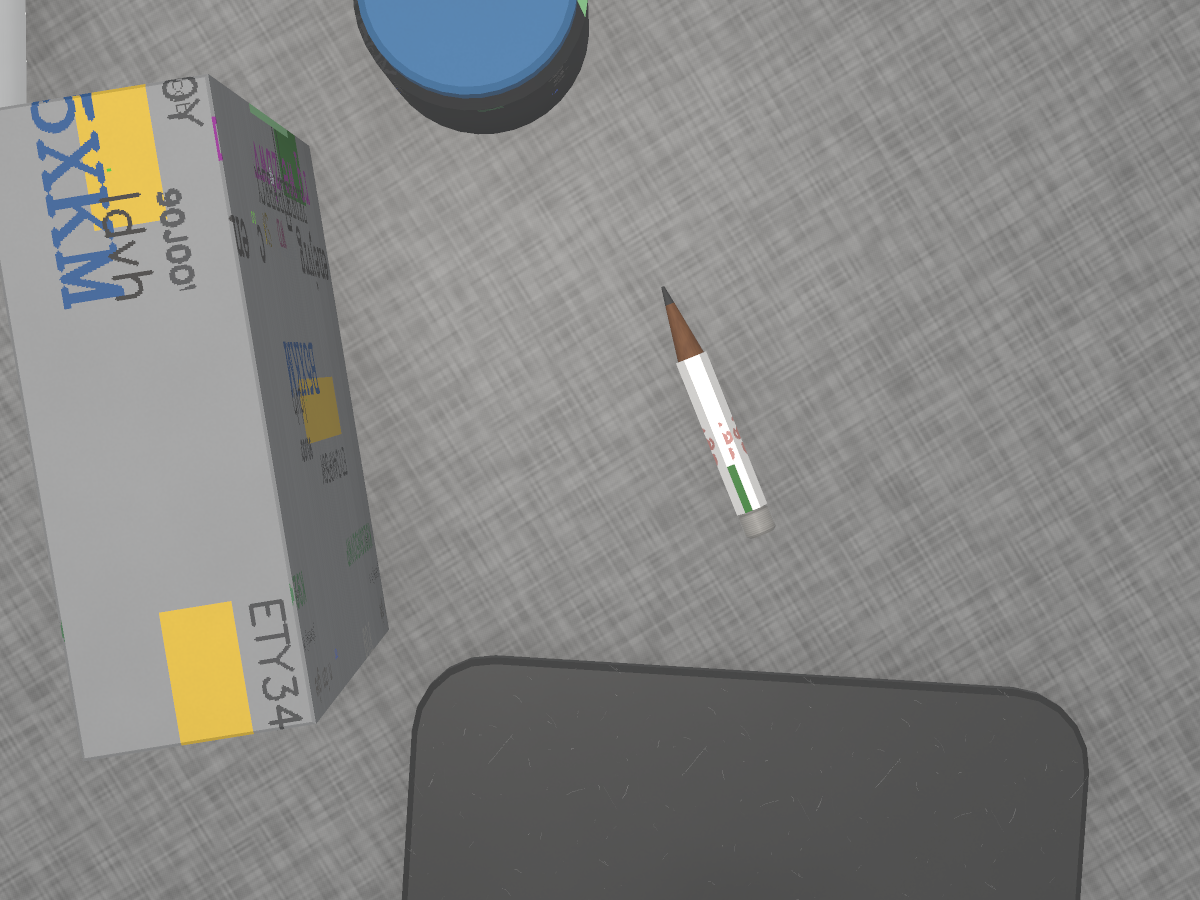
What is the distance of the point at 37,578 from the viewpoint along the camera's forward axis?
2.713 feet

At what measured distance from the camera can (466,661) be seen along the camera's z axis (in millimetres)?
820

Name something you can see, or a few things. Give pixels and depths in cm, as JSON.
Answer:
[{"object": "pencil", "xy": [719, 427], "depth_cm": 81.5}]

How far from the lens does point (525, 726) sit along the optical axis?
819 millimetres

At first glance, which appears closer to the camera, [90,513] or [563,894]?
[90,513]

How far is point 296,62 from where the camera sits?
821 mm

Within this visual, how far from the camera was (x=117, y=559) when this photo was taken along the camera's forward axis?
613mm

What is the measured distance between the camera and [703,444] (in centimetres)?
82.5

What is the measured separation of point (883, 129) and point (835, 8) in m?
0.04

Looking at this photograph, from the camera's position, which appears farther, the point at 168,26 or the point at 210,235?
the point at 168,26

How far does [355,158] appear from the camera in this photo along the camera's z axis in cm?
82.2

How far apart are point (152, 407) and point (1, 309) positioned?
0.759 ft

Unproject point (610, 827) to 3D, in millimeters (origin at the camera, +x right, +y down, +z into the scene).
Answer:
(3, 122, 820)

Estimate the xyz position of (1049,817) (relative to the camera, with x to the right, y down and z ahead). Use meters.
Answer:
(0.145, 0.119, 0.820)

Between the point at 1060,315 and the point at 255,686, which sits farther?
the point at 1060,315

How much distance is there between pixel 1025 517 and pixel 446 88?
0.808ft

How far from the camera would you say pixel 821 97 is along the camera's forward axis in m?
0.82

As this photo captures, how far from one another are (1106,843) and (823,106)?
0.26 meters
